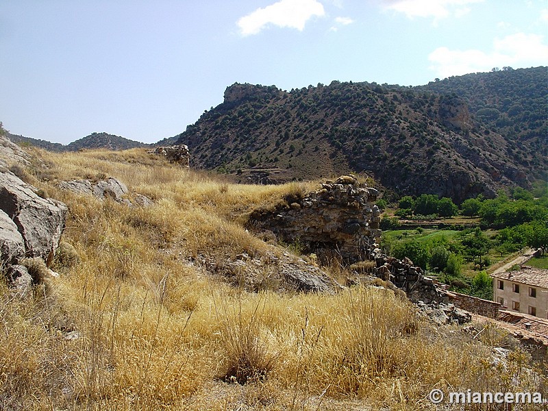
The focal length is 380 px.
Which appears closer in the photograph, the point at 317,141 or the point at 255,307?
the point at 255,307

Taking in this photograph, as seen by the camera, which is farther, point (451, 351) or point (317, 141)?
point (317, 141)

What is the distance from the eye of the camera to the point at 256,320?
3.96 metres

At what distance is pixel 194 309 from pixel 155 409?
204 cm

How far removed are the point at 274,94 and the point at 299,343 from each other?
249 ft

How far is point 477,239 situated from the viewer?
1801 inches

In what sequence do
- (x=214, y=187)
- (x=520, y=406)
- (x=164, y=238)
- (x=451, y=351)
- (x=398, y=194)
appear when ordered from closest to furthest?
(x=520, y=406)
(x=451, y=351)
(x=164, y=238)
(x=214, y=187)
(x=398, y=194)

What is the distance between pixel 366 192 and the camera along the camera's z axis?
11.4 m

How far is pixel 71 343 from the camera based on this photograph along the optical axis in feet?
9.78

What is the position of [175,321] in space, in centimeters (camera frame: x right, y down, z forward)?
(-100, 118, 384)

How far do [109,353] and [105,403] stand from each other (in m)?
0.69

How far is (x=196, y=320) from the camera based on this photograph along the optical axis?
13.0 ft

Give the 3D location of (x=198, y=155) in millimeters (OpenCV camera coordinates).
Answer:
(-11279, -7502, 56156)

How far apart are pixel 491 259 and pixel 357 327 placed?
45668 millimetres

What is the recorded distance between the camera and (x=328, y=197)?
36.0ft

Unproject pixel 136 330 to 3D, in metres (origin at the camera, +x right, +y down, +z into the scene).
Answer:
(-1.25, 1.14, 3.42)

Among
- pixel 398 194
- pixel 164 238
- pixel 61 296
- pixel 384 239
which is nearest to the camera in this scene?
pixel 61 296

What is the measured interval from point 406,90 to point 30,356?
7644 cm

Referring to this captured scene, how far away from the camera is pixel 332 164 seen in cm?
4697

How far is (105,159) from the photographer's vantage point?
17.9 metres

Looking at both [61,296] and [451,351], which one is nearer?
[451,351]

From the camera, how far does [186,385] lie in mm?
2748

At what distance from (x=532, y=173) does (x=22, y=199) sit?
68.0 m
